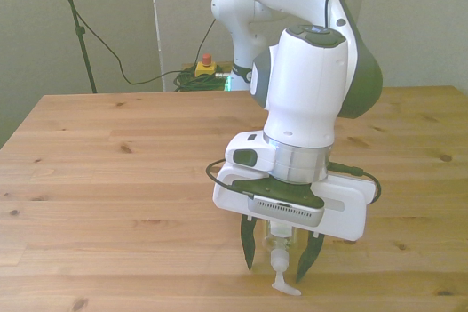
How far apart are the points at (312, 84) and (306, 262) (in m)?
0.257
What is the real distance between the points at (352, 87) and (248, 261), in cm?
28.8
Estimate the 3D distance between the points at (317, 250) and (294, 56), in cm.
26.5
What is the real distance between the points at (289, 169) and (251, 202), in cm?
8.8
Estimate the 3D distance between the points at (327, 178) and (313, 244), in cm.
9.8
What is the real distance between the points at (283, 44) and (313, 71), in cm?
5.0
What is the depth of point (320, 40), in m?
0.377
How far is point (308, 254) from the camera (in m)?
0.474
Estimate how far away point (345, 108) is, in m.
0.480
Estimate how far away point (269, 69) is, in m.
0.443
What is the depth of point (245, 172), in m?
0.453
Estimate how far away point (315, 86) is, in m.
0.378
